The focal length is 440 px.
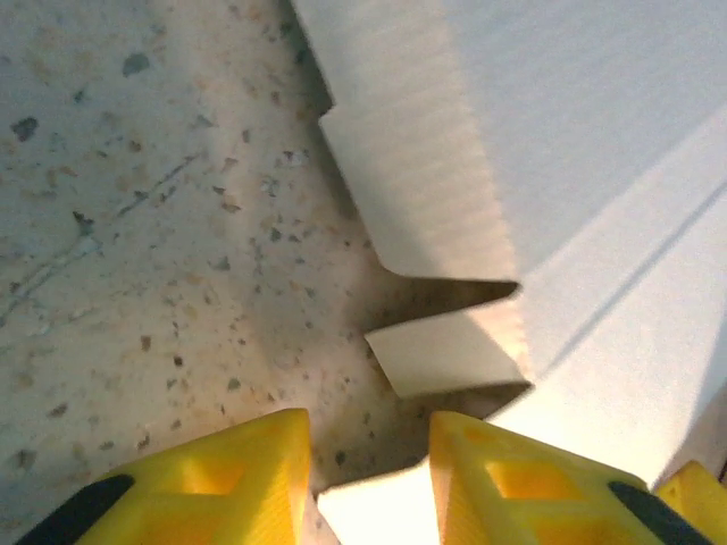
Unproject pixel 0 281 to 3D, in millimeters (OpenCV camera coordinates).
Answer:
(-55, 1, 66)

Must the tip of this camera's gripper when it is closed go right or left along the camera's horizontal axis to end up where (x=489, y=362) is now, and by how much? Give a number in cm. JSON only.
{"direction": "right", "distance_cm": 2.8}

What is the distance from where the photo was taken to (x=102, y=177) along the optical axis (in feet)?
0.23

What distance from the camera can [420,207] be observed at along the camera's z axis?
88mm

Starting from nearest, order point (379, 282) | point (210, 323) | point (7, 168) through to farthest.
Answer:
point (7, 168) < point (210, 323) < point (379, 282)

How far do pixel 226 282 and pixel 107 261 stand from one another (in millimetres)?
21

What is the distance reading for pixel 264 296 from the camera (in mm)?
91

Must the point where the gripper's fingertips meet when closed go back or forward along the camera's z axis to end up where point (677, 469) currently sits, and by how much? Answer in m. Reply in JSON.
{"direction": "forward", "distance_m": 0.157}

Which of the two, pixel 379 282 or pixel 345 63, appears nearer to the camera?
pixel 345 63

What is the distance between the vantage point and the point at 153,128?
2.88 inches

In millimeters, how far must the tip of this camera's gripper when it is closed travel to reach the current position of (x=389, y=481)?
26

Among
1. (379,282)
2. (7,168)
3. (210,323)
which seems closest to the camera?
(7,168)

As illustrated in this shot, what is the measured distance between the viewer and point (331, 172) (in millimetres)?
93

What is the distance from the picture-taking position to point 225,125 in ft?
0.26

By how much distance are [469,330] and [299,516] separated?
0.169 ft

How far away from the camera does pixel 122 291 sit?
76 mm

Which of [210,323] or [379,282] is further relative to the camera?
[379,282]

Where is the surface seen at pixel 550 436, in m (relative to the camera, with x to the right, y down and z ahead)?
(0.052, 0.046, 0.121)

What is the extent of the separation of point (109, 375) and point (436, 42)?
0.266 ft

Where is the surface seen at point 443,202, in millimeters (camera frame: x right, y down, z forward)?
(16, -14, 86)

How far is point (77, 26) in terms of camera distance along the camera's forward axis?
65 millimetres

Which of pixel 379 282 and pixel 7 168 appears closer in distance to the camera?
pixel 7 168

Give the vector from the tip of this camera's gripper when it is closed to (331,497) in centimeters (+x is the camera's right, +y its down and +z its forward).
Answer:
(-1.0, 2.3, 1.9)

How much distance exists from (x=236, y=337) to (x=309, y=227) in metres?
0.03

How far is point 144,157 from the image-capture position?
0.241ft

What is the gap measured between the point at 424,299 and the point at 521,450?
5.2 cm

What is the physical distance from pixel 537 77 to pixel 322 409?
0.284 feet
